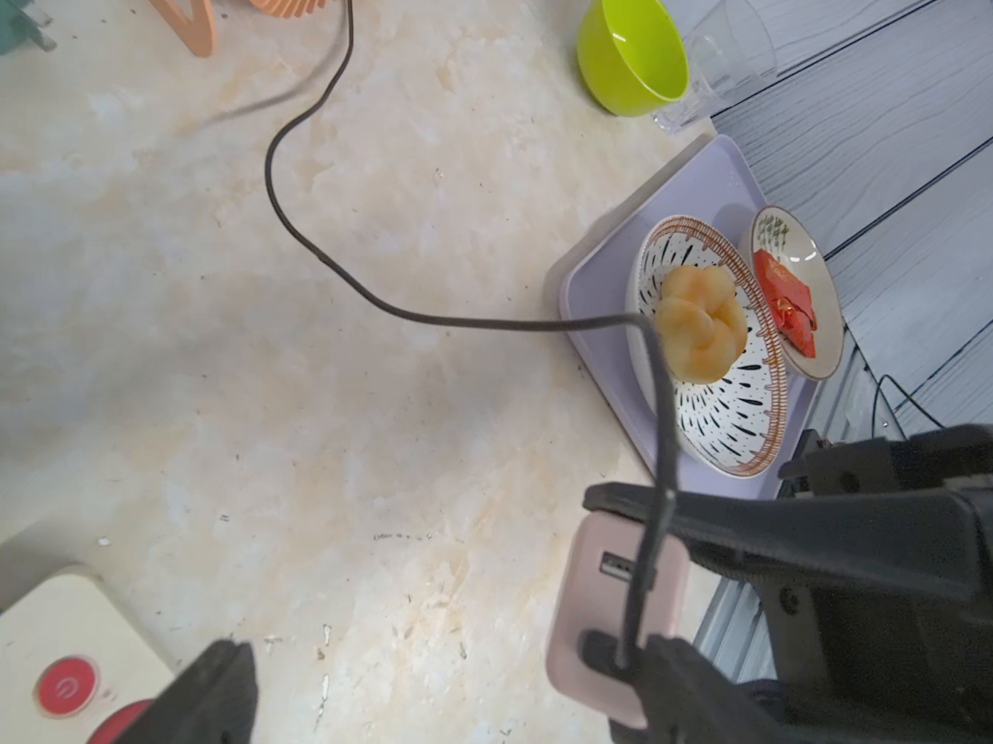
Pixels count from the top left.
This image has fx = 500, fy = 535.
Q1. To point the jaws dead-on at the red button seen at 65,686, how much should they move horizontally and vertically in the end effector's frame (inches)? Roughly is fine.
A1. 5 in left / 3 in down

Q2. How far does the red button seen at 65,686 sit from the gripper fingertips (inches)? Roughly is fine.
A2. 6 in

